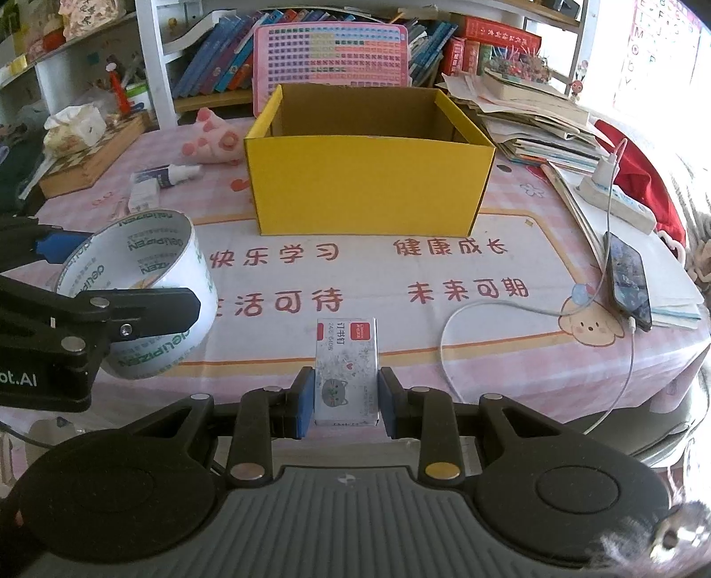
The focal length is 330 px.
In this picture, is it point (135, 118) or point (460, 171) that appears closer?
point (460, 171)

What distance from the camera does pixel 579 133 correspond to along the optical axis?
1.463ft

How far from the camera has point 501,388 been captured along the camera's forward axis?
0.25m

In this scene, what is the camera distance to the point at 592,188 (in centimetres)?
41.8

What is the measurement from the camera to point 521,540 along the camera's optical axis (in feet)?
0.11

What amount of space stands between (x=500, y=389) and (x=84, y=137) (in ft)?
2.53

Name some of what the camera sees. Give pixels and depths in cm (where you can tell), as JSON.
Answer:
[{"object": "cable", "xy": [633, 342]}, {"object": "open yellow cardboard box", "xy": [369, 187], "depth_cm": 31.2}]

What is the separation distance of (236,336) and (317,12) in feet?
2.22

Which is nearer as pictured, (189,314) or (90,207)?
(189,314)

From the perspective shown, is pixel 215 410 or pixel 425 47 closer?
pixel 215 410

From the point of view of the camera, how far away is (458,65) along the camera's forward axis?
60.6cm

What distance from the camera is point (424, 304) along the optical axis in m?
0.30

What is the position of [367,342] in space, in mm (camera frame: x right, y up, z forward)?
(11, -21, 154)

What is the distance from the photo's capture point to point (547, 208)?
16.75 inches

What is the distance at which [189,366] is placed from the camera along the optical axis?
0.834 feet

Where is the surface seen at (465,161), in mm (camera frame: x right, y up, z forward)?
(117, 131, 286)

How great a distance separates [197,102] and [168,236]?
63.6cm

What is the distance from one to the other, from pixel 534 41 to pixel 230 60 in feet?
2.40
